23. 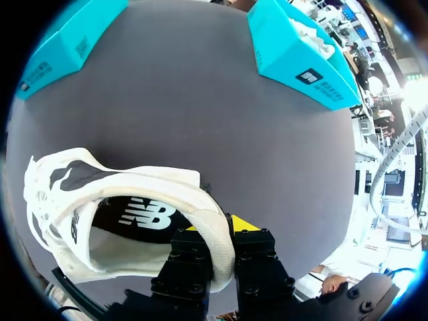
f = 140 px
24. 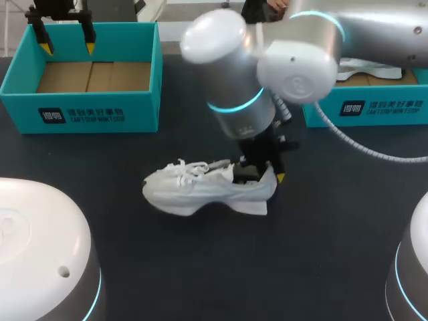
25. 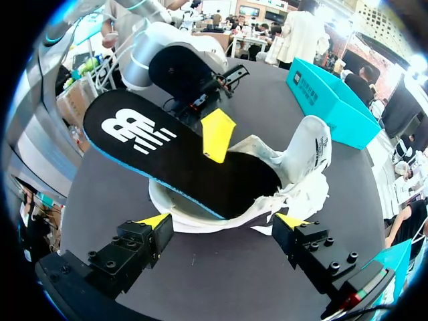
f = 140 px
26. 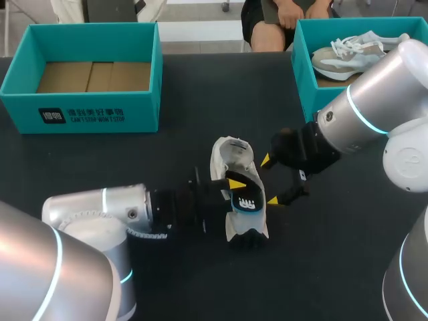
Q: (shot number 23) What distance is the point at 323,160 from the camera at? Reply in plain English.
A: Seen from the camera, the point at 323,160 lies at a depth of 34.9 centimetres.
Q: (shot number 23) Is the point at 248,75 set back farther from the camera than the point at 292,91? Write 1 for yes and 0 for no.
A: 0
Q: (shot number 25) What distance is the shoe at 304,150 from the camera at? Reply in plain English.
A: Looking through the camera, the shoe at 304,150 is about 13.7 centimetres away.
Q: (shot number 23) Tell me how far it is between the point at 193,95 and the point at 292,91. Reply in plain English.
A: Measured point to point, the point at 193,95 and the point at 292,91 are 26.2 centimetres apart.
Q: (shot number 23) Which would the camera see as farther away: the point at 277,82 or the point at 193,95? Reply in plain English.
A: Comparing the point at 193,95 and the point at 277,82, the more distant object is the point at 277,82.
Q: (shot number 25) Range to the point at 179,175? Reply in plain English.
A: In camera coordinates, the point at 179,175 has a depth of 9.2 centimetres.
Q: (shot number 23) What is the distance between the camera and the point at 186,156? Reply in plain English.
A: The point at 186,156 is at a depth of 21.4 centimetres.
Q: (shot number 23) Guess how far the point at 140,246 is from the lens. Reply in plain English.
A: In camera coordinates, the point at 140,246 has a depth of 10.9 centimetres.
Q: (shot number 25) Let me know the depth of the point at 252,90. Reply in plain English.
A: The image puts the point at 252,90 at a depth of 43.3 centimetres.
